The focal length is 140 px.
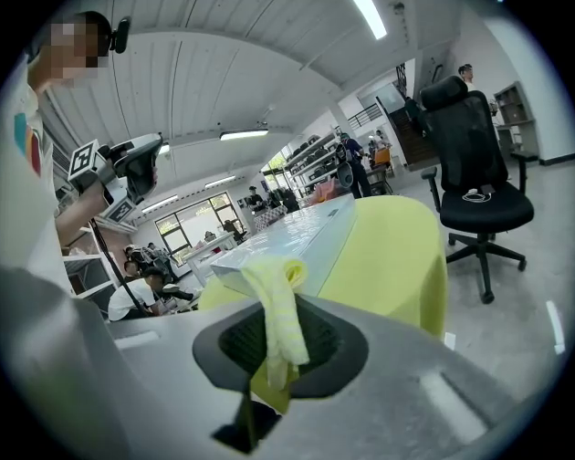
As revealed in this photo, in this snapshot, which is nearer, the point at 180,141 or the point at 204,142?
the point at 180,141

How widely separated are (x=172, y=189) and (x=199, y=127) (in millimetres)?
2259

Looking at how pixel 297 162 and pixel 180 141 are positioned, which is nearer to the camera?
pixel 180 141

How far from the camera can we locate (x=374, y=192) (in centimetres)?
266.0

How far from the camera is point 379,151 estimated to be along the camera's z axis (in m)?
3.024

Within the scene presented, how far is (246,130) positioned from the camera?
7.745ft

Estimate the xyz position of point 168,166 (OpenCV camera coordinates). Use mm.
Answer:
(-2762, -1466, 2413)

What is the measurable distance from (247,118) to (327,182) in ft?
7.702

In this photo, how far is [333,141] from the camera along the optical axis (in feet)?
9.845

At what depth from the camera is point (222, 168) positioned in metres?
4.113

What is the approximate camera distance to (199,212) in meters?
4.764

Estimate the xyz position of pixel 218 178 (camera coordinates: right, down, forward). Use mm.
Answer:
(-2443, -1830, 4411)

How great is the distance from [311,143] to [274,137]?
132.8 cm

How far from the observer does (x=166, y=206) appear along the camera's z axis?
164.01 inches

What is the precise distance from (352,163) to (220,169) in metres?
4.013

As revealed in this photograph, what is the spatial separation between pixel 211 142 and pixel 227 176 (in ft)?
6.558

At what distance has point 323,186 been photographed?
3.316 m

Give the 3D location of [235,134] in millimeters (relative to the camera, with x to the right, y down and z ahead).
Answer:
(-1001, -1867, 2274)

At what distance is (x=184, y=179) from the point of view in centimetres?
340.9

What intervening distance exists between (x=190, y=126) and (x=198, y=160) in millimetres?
1276

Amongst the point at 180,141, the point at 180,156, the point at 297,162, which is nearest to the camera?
the point at 180,141

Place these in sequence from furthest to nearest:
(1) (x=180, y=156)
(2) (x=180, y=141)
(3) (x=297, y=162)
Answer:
(3) (x=297, y=162) > (1) (x=180, y=156) > (2) (x=180, y=141)
